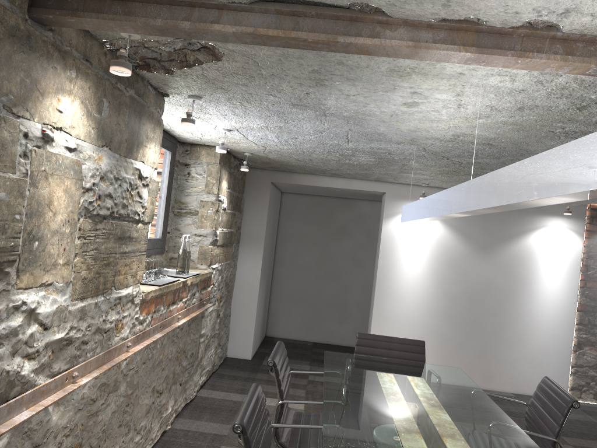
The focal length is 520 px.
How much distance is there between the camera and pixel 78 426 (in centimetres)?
224

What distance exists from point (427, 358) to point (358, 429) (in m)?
3.81

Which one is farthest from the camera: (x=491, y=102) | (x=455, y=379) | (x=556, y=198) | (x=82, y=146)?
(x=455, y=379)

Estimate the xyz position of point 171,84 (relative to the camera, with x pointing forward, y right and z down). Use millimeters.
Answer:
(2583, -636, -698)

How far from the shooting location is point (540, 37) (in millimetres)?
1530

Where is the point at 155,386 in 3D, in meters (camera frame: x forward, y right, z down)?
(3.29, -0.91, 1.03)

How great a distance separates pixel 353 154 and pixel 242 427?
9.09ft

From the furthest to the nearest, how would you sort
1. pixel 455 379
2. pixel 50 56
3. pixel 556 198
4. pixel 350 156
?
pixel 350 156 → pixel 455 379 → pixel 50 56 → pixel 556 198

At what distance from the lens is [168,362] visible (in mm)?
3500

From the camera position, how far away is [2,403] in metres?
1.66

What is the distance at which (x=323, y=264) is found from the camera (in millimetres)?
7142

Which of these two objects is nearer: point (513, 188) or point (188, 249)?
point (513, 188)

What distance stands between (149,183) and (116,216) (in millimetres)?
404

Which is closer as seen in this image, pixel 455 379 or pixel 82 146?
pixel 82 146

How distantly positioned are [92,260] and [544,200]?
1.75 meters

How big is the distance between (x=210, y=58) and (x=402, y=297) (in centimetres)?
417

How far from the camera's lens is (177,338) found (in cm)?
364

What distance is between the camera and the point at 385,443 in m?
2.01

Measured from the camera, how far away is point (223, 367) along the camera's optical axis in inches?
211

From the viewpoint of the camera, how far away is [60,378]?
1.95 metres

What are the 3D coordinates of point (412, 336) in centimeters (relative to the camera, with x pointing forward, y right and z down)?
(571, 126, 125)

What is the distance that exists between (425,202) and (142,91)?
1.52 m

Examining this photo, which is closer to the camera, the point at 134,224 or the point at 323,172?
the point at 134,224
